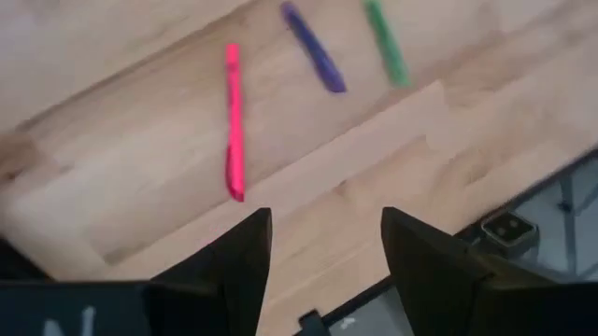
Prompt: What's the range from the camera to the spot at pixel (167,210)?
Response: ~27.8 cm

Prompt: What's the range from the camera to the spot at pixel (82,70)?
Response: ~22.6 cm

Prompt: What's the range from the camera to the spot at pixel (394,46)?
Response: ~28.3 cm

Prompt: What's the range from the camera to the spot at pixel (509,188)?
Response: ~38.4 cm

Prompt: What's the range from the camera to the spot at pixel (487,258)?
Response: ~6.8 cm

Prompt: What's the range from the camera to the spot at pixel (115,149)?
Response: ~25.0 cm

